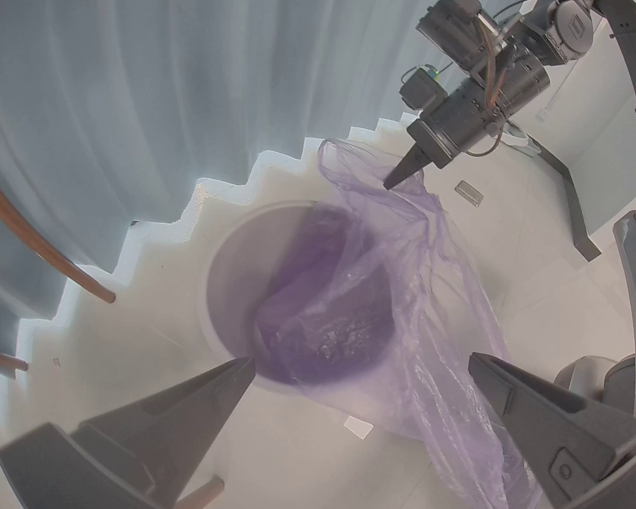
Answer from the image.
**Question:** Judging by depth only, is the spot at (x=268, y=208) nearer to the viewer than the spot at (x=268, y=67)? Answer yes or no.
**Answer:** yes

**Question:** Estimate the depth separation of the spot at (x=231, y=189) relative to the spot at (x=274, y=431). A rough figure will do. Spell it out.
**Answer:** two hundred forty-seven millimetres

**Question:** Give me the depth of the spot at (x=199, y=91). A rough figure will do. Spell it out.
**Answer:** three hundred eighty-eight millimetres

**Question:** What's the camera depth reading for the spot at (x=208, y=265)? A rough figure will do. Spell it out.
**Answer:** two hundred thirty-six millimetres

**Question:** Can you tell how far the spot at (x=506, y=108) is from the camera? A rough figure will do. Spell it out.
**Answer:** one hundred fifty-one millimetres

